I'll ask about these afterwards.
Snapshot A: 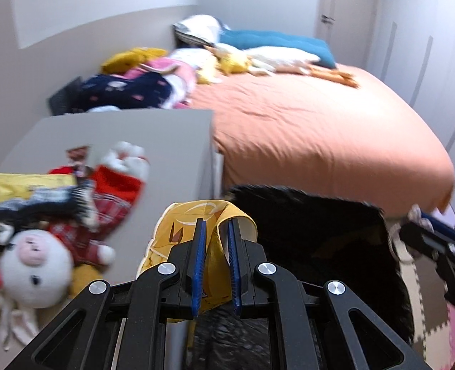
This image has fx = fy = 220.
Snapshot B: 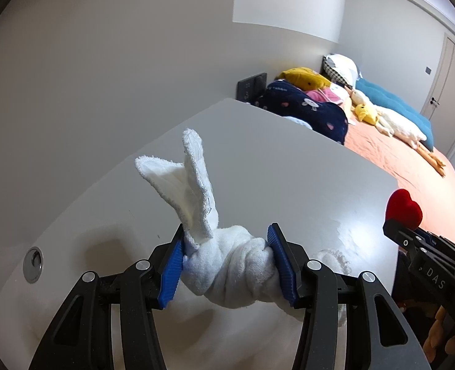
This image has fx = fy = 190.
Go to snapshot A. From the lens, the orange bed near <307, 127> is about 92 centimeters away.
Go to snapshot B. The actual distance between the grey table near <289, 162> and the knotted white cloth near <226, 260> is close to 27 centimeters.
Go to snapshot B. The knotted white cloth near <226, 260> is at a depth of 10 centimeters.
